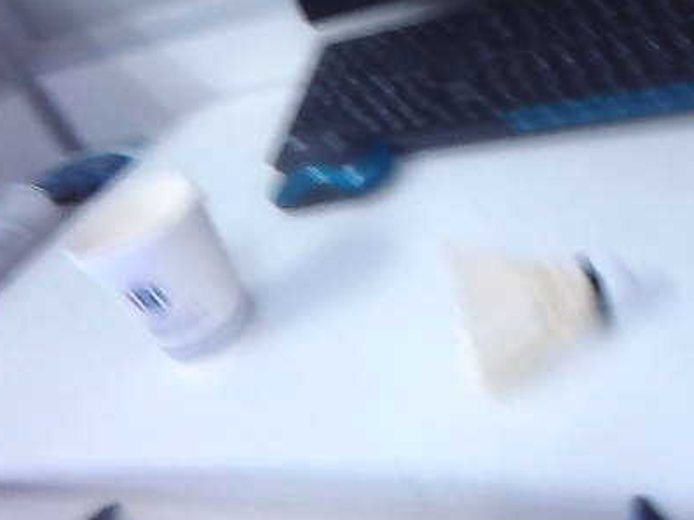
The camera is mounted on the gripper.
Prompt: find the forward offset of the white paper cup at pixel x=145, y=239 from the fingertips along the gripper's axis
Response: 26.2 centimeters

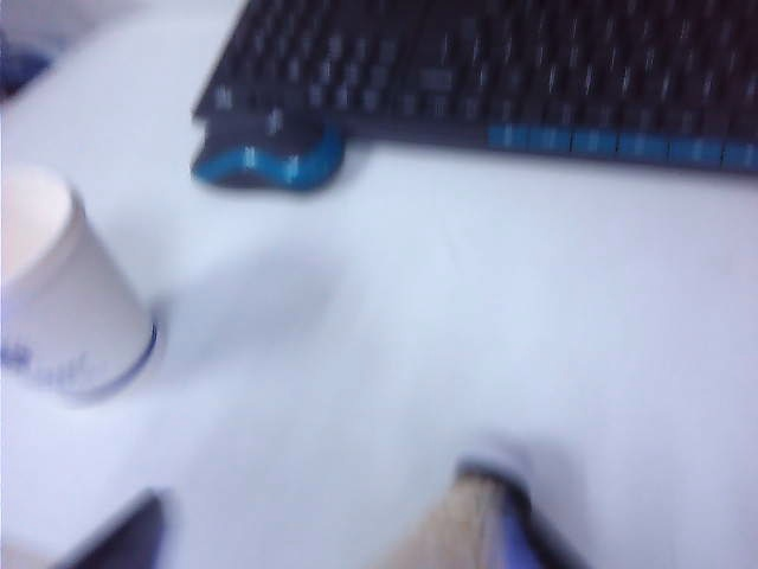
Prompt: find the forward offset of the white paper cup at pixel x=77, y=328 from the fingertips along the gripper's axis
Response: 9.9 centimeters

